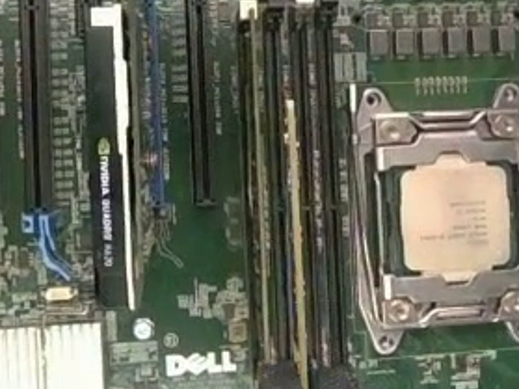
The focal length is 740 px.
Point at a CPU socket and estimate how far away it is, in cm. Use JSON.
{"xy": [445, 209], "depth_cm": 28.5}
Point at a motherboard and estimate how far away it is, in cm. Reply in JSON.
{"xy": [190, 129], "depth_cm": 28.1}
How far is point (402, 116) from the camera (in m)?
0.287
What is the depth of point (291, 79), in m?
0.287
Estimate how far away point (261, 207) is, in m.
0.282
